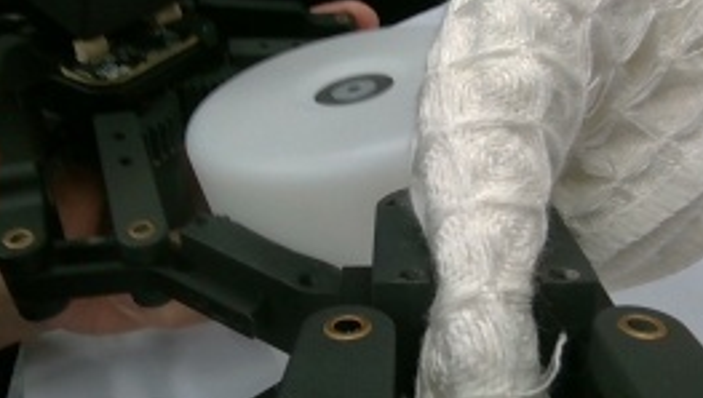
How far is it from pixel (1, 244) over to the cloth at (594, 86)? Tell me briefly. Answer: Straight line: 4.6 inches.
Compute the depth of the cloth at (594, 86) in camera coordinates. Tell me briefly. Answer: Its depth is about 3.6 inches.
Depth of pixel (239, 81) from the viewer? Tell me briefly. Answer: That's 6.6 inches.
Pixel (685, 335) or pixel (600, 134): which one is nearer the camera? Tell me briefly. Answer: Pixel (685, 335) is closest.
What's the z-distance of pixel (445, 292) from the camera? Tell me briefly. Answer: Looks like 3.0 inches.
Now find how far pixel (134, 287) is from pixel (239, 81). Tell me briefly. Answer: It's about 2.6 inches.
